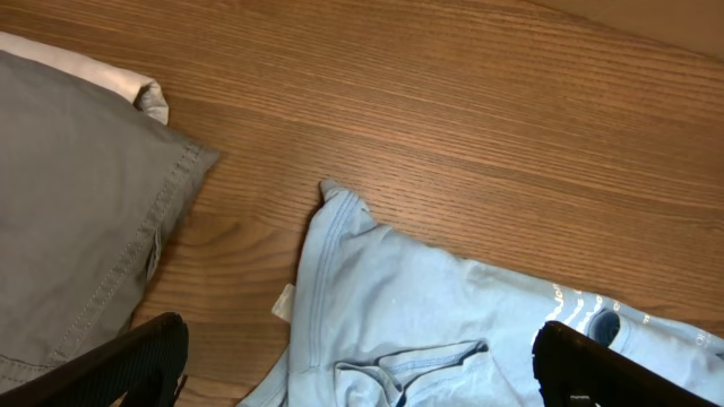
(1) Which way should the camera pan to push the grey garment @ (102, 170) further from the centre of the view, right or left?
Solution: Right.
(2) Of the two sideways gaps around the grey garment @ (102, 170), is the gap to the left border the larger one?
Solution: No.
